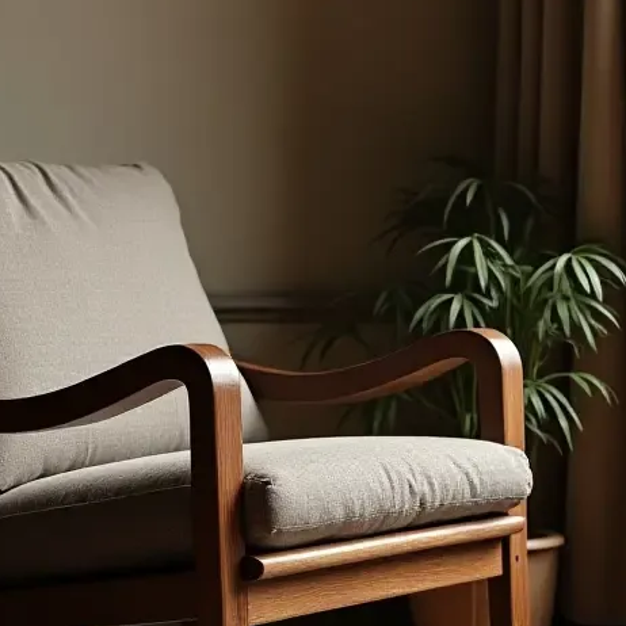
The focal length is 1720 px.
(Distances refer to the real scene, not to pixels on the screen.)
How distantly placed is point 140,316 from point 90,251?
0.12 m

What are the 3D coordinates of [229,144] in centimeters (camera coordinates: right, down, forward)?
(-16, -33, 335)

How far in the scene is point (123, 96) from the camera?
3315 millimetres

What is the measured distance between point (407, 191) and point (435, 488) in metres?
1.31

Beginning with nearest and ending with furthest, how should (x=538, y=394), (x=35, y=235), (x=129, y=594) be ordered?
1. (x=129, y=594)
2. (x=35, y=235)
3. (x=538, y=394)

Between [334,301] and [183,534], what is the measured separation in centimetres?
144

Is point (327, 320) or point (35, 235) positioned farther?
point (327, 320)

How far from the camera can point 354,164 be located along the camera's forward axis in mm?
3399

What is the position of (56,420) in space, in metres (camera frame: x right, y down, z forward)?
(-0.30, 0.13, 2.03)

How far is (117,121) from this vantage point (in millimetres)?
3312

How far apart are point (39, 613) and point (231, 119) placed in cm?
149

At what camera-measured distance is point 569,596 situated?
311 cm

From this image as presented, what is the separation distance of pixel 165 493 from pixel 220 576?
4.7 inches

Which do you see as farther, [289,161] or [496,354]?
[289,161]

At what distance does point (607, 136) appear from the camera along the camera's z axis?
3.04m

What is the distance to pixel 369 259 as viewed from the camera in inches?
134

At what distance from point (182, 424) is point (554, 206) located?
103 cm

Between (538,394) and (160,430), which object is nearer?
(160,430)

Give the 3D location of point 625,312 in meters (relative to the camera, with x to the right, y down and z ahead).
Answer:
(0.55, 0.00, 3.06)

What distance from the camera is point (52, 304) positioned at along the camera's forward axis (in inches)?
91.1

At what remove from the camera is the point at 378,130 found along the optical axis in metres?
3.41

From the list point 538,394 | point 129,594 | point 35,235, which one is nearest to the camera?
point 129,594

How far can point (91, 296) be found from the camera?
7.79ft
